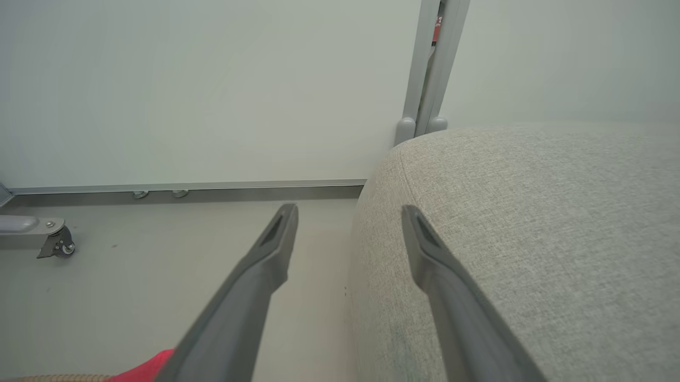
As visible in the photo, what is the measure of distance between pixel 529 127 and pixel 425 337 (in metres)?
0.25

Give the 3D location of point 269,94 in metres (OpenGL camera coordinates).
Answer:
(-0.143, 0.232, -0.509)

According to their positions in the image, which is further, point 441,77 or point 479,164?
point 441,77

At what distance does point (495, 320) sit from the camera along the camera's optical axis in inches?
2.44

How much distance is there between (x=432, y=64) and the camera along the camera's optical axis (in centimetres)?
49.2

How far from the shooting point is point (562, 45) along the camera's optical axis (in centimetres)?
46.7

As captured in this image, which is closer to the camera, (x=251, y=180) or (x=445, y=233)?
(x=445, y=233)

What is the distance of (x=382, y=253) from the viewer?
0.742 ft

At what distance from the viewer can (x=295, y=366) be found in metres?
0.43

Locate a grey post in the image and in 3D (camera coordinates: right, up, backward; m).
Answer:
(437, 63), at (0.183, 0.282, -0.489)

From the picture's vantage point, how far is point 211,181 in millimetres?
638

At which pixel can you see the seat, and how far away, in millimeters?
[531,212], 170 millimeters

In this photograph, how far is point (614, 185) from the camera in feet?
0.59

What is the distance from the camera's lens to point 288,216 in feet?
0.33

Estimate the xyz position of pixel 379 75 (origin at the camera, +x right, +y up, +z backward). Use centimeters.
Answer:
(7.3, 26.3, -49.7)

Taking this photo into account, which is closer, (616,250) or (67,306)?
(616,250)

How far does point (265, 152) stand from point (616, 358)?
605 millimetres

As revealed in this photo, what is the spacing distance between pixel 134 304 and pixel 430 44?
75.5cm

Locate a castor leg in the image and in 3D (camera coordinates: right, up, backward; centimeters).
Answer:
[53,241], at (-63.2, -6.6, -53.5)

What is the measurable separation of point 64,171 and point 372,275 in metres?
0.80
